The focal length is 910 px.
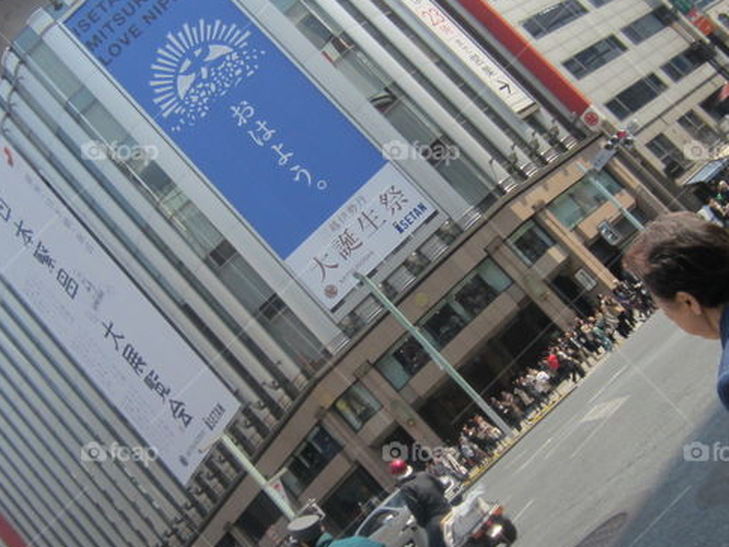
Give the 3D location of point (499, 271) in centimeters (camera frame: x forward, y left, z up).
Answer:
(4008, -596, 8)

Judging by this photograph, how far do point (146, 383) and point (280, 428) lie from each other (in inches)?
404

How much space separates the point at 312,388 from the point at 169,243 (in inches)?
427

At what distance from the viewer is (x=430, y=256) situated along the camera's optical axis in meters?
39.4

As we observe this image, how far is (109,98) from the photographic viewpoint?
45.9 meters

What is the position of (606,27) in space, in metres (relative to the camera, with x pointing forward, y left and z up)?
(53.30, -14.37, 14.60)

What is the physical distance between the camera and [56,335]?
176 feet

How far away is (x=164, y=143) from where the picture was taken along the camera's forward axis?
4400cm

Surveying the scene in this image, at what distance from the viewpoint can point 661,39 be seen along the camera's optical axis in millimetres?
56357

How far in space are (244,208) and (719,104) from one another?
32420 millimetres

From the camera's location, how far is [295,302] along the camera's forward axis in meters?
40.6

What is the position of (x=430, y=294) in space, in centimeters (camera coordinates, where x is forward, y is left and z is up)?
(3908, -282, -89)

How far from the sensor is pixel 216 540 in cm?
4573

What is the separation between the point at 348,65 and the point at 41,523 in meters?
44.1

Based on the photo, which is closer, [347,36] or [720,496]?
[720,496]

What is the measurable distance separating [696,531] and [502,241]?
33.4 metres

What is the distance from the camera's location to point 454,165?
4098cm

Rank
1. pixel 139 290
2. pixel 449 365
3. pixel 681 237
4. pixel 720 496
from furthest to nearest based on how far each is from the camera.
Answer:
pixel 139 290 > pixel 449 365 > pixel 720 496 > pixel 681 237

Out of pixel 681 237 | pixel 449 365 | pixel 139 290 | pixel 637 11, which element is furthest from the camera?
pixel 637 11

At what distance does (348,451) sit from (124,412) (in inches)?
645

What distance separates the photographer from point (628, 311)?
32.8m

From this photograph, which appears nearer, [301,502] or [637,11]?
[301,502]

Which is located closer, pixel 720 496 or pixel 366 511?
pixel 720 496
